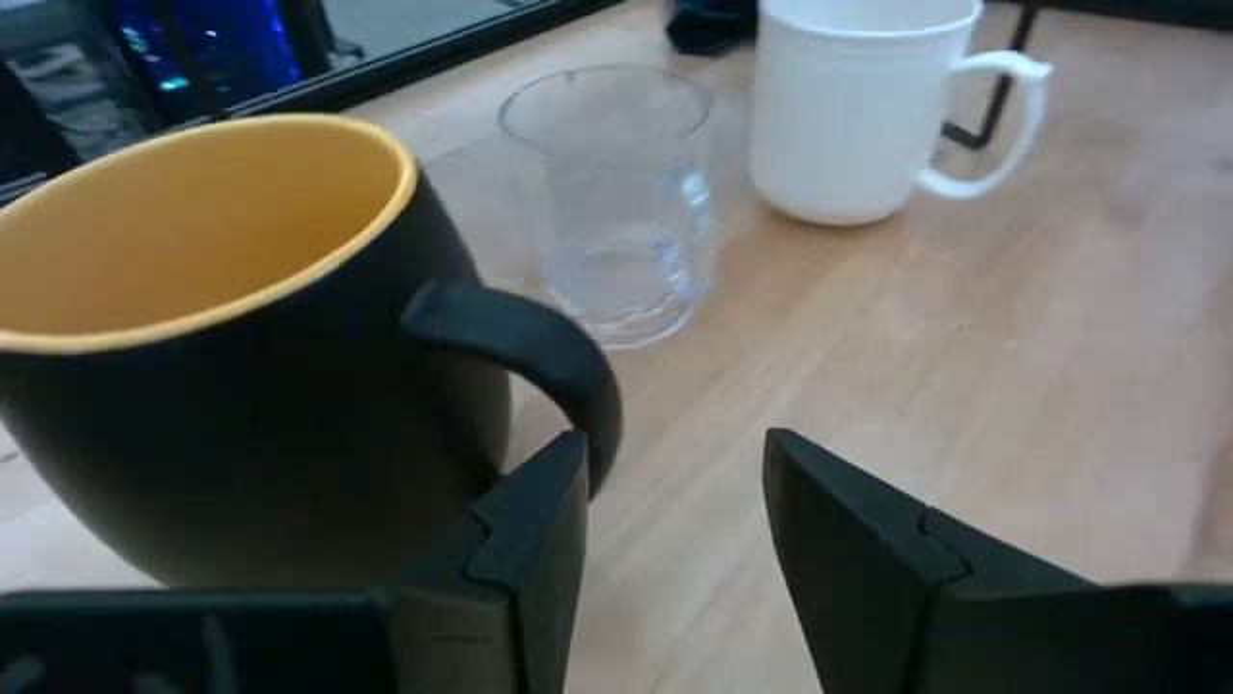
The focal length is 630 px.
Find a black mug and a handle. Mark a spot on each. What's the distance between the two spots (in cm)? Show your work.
Black mug: at (262, 344), depth ≈ 10.6 cm
Handle: at (472, 319), depth ≈ 12.2 cm
Gap across the image ≈ 3.2 cm
Depth gap = 12.2 − 10.6 = 1.6 cm
Total distance = √(gap across the image² + depth gap²) = √(3.2² + 1.6²) = 3.6 cm
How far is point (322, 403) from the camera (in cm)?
11.5
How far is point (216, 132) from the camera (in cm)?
15.2
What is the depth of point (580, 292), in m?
0.246
